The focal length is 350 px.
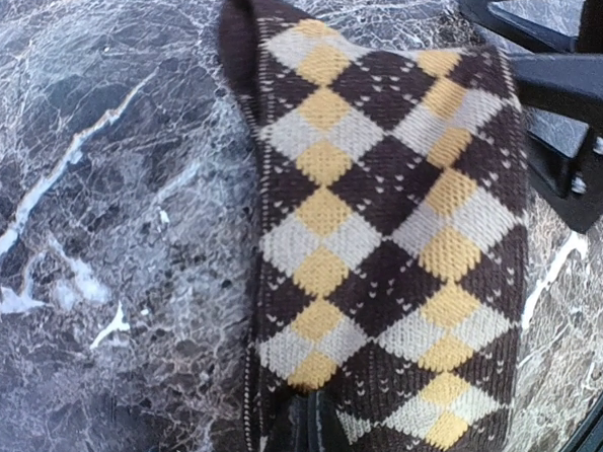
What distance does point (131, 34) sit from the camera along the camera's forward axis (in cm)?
9.8

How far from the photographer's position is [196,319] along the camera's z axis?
0.312 ft

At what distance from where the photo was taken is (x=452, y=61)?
9.2 centimetres

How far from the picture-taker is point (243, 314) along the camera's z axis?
98mm

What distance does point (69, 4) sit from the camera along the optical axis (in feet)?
0.31

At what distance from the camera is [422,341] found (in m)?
0.08

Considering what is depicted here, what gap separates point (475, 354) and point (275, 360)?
5.3 cm

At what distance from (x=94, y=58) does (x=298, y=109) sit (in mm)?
73

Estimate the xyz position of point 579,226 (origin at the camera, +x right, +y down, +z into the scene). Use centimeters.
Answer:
(9.9, 0.0, 9.6)

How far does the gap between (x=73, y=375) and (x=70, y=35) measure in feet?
0.38

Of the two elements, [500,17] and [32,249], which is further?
[500,17]

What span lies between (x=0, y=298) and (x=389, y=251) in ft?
0.40

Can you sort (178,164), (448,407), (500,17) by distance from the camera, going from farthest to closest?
1. (500,17)
2. (178,164)
3. (448,407)

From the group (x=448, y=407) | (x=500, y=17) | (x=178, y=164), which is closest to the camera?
(x=448, y=407)

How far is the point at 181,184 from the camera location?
0.10 m

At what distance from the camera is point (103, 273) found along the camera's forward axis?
0.09 meters

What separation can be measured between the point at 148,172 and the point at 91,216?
0.87 inches

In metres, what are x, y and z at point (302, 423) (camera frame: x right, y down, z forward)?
(0.000, 0.047, 0.074)

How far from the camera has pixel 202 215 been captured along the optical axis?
9.8cm

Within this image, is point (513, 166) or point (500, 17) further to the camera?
point (500, 17)

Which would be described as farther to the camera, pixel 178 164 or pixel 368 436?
pixel 178 164

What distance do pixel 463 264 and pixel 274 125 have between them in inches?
2.54

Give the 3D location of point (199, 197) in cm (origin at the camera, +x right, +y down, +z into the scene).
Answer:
(-3.0, -0.8, 9.9)
